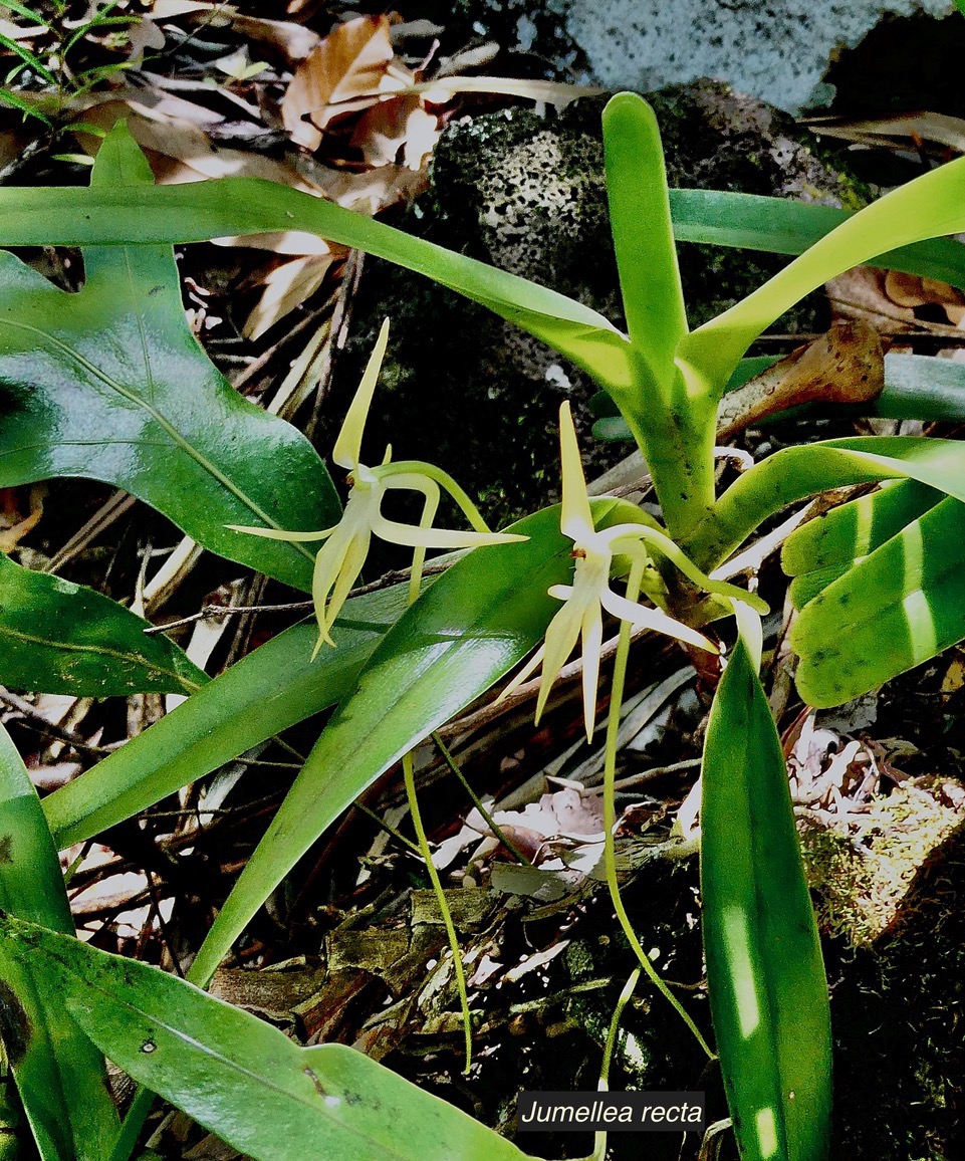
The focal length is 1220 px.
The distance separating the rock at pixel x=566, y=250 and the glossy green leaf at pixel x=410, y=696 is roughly 13.9 centimeters.
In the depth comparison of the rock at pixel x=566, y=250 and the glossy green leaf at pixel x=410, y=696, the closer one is the glossy green leaf.
